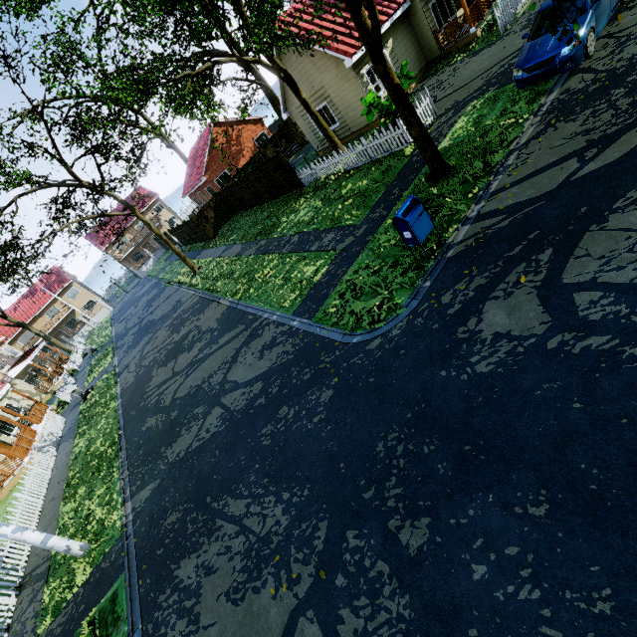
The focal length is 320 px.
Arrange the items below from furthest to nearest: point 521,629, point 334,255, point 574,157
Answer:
point 334,255 > point 574,157 > point 521,629

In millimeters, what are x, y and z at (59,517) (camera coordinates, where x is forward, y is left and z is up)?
(11516, 9374, -7179)

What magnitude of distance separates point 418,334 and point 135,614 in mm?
7662

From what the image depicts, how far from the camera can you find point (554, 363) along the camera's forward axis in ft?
14.0

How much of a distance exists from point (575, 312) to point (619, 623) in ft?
11.3

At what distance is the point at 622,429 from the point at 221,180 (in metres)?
38.9

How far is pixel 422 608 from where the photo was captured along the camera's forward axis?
11.6 feet

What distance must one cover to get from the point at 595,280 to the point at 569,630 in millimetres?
4213

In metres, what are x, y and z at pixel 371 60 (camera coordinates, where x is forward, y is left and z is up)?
(7.65, -1.28, 6.20)

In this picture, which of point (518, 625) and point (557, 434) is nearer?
point (518, 625)

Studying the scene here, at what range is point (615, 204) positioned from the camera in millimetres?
5246

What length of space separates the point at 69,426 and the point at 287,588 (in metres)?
19.6

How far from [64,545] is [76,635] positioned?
2.13 metres

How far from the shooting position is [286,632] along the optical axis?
14.0 ft

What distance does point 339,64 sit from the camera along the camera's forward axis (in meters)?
15.5

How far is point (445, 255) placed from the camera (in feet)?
23.5

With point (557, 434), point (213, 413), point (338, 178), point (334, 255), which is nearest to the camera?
point (557, 434)

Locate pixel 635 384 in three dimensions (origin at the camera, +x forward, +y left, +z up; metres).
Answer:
(3.61, -3.59, -0.75)

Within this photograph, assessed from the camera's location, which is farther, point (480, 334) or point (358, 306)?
point (358, 306)

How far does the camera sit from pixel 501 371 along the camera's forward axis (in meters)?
4.67

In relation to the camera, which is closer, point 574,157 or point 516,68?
point 574,157

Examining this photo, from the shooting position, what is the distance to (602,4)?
8453mm

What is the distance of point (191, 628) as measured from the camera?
5.18 metres
